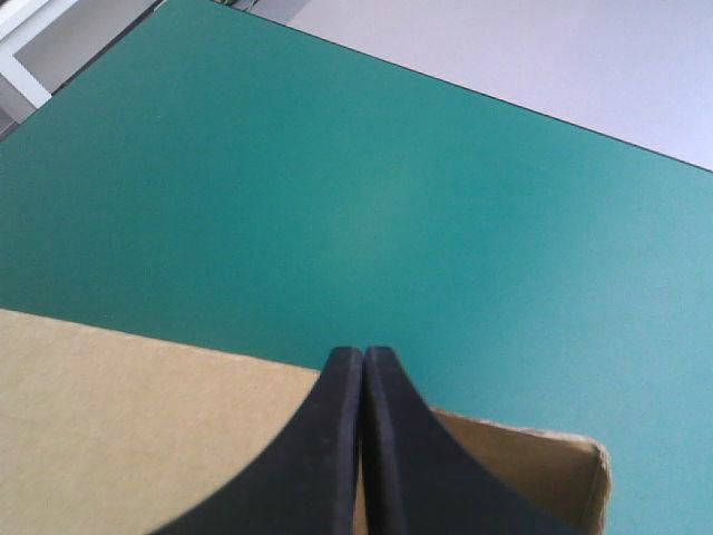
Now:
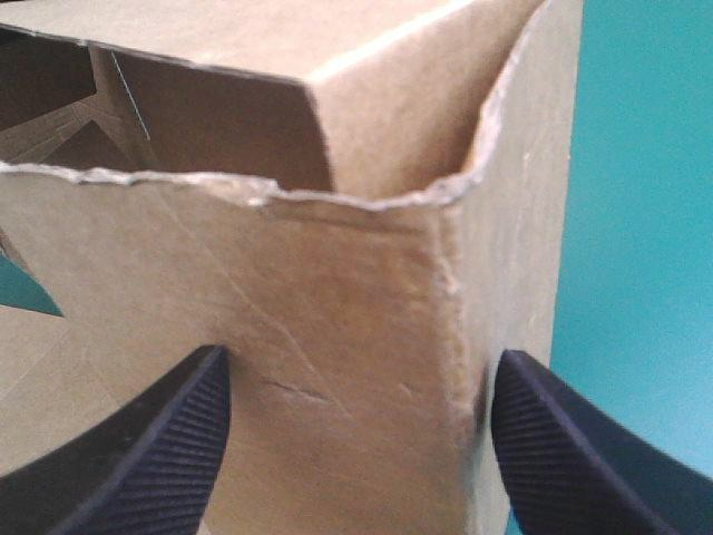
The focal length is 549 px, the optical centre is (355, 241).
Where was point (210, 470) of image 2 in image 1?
on the gripper
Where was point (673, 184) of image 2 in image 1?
[443, 338]
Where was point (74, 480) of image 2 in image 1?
on the gripper
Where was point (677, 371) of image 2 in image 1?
hidden
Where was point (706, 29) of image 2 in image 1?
[440, 193]
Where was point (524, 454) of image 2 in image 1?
on the gripper
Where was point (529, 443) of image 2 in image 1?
on the gripper
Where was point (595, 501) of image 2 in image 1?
on the gripper
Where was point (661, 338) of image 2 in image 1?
hidden
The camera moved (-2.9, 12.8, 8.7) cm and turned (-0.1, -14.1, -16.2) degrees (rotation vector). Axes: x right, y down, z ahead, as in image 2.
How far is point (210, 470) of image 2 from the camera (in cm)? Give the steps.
In image 1: it moves with the camera, so can't triangulate
Estimated depth ≈ 10.9 cm
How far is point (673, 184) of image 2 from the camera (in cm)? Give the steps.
In image 1: (443, 338)
Lens distortion: small
With the camera's turn undone = (443, 338) rotated by (0.1, 14.1, 16.2) degrees = (555, 385)
Disparity in y = 385 − 184 = 201 px
Pixels from centre = 385 − 241 = 144 px
Depth = (focal length × move down − pixels from centre × move ahead) / disparity = (549 × 12.8 − 144 × 8.7) / 201 = (7027.2 − 1252.8) / 201 = 5774.4 / 201 = 28.7 cm
